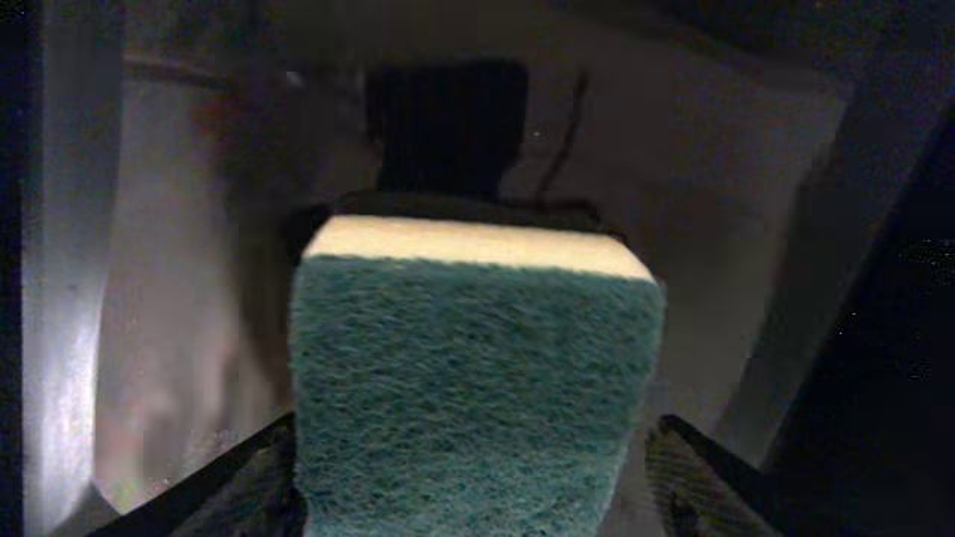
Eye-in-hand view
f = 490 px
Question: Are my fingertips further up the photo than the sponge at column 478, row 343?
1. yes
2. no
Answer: 2

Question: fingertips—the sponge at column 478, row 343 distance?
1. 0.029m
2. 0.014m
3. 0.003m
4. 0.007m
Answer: 1

